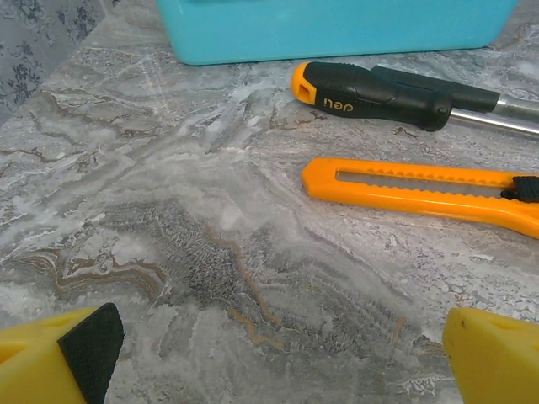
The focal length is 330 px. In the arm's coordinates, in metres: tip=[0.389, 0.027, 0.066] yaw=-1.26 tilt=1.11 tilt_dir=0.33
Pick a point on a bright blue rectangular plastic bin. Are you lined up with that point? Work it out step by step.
Bright blue rectangular plastic bin: pixel (208, 31)
Spot straight below the gripper: (283, 366)
Offset right in the image ≈ -0.049 m
Offset up in the image ≈ 0.206 m
Image right, in the arm's axes = (cos(yaw), sin(yaw)) = (cos(-1.26), sin(-1.26)) = (0.306, -0.952)
Image up, in the arm's axes = (-sin(yaw), cos(yaw)) = (0.952, 0.306)
Move = offset right × image right + offset up × image up = -0.049 × (0.306, -0.952) + 0.206 × (0.952, 0.306) = (0.181, 0.110) m
Target = tip + move = (0.389, 0.027) + (0.181, 0.110) = (0.570, 0.137) m
Length of the move = √(0.181² + 0.110²) = 0.212 m
Lined up (within 0.02 m)? 0.212 ≥ 0.02, so no
